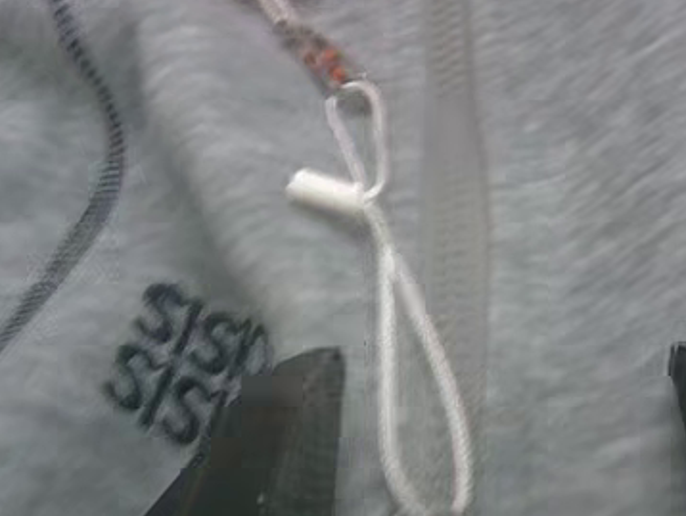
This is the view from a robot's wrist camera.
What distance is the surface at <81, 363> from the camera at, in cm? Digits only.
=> 11.9
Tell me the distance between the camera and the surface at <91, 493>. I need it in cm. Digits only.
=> 10.6
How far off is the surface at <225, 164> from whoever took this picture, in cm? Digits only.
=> 12.2
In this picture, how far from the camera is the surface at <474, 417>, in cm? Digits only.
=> 10.4
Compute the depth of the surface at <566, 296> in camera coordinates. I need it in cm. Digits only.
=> 11.3
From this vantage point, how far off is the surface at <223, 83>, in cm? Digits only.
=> 13.2
